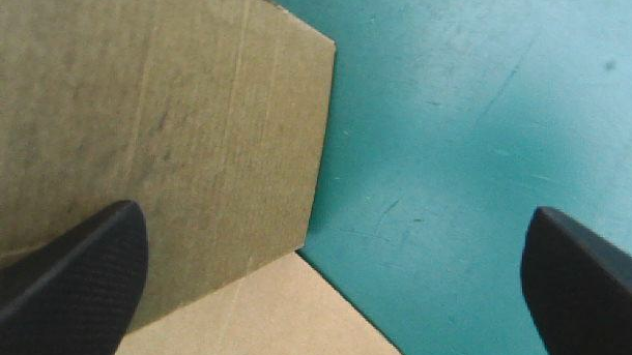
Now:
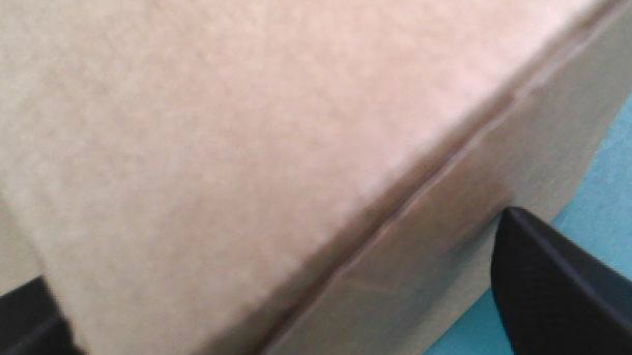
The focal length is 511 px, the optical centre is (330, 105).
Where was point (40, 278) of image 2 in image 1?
on the gripper
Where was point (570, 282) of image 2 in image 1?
on the gripper
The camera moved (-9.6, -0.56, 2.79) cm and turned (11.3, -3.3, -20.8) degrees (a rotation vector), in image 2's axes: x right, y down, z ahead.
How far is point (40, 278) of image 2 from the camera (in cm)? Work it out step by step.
Match in image 1: it moves with the camera, so can't triangulate
Depth ≈ 8.4 cm
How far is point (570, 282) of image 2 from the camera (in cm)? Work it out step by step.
Match in image 1: it moves with the camera, so can't triangulate
Depth ≈ 8.8 cm
